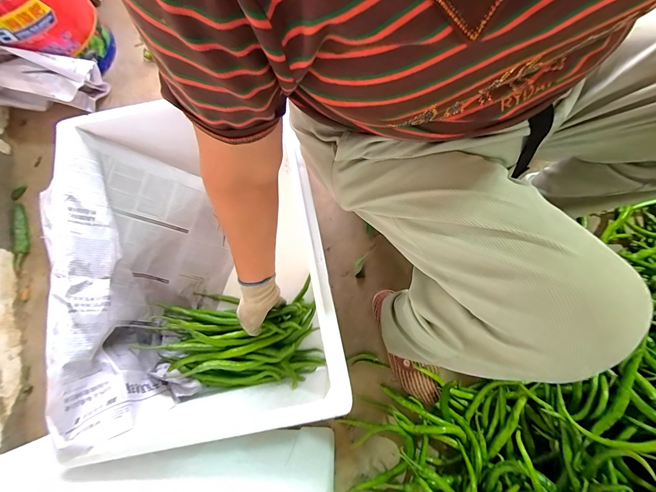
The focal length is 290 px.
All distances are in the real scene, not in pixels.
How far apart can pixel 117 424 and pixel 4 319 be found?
486 mm

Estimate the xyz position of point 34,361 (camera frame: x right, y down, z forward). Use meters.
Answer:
(-0.694, 0.274, 0.694)

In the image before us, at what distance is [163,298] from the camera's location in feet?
2.168

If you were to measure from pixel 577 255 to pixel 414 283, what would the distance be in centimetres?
19.8

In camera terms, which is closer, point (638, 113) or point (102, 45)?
point (638, 113)

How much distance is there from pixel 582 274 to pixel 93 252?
66.9 cm

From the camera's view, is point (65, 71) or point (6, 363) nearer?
point (6, 363)

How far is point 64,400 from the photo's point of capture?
42.6 cm

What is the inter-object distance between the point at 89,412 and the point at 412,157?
586 mm

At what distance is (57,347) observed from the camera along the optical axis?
1.426ft

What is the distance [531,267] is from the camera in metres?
0.248

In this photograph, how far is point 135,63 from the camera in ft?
2.738

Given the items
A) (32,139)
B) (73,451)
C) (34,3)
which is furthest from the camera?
(32,139)

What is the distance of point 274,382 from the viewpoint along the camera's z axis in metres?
0.560

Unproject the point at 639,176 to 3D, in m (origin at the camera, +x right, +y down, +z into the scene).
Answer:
(0.461, -0.103, 0.434)

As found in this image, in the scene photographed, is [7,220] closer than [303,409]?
No

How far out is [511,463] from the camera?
20.79 inches

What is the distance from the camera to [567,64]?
245mm

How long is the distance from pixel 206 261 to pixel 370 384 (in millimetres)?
465

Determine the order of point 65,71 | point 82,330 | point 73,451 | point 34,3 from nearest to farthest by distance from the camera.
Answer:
point 73,451, point 82,330, point 34,3, point 65,71

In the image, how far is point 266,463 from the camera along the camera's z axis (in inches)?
19.31

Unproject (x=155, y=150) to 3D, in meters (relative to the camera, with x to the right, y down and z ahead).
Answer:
(-0.352, -0.196, 0.600)

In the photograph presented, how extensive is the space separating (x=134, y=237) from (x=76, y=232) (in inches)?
4.64
